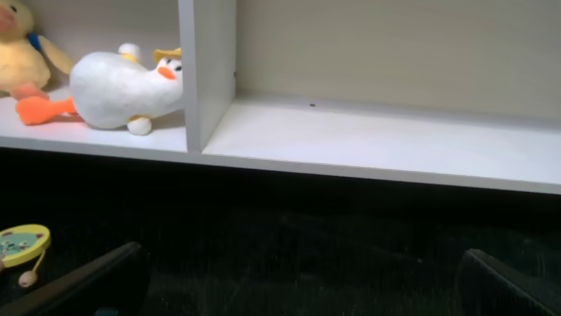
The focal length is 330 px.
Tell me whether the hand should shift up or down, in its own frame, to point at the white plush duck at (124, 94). down
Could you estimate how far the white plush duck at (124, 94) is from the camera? approx. 302 mm
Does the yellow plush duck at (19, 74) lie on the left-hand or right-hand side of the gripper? left
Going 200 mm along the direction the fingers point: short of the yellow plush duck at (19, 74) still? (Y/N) Y
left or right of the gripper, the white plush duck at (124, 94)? left
